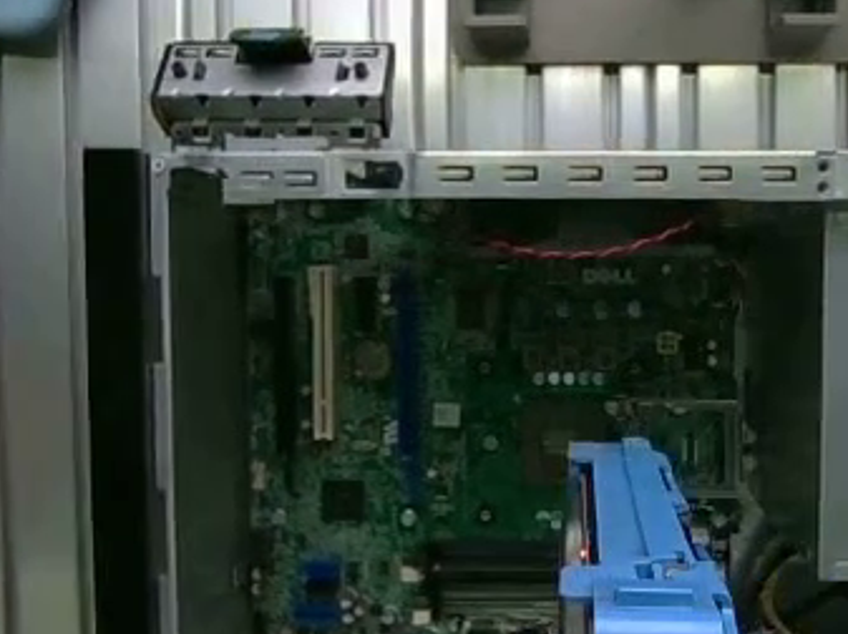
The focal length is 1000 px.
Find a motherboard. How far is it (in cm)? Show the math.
Position in the image: (434, 343)
Opposite edges: (252, 436), (743, 436)
Size in the image = 743 - 252 = 491 px
True size: about 24.5 cm
Distance from the camera = focal length * true size / size in the image = 1000 * 24.5 / 491 = 49.9 cm
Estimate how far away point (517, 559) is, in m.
0.501
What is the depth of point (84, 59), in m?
0.509
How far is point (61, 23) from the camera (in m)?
0.507
